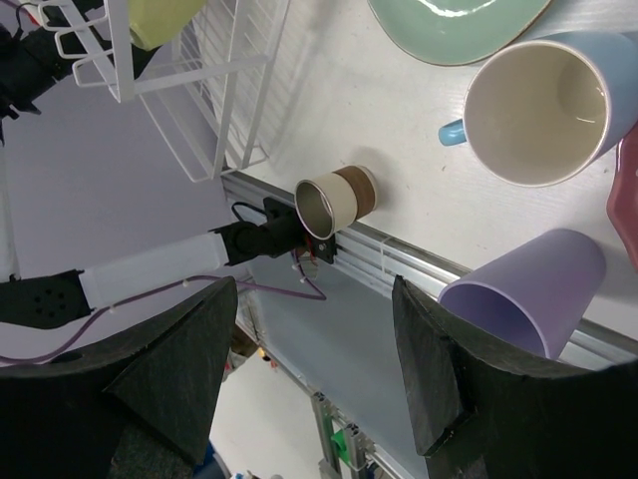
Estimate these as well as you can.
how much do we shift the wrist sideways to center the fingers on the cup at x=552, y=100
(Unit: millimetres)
169 to the right

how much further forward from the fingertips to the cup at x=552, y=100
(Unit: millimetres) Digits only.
179

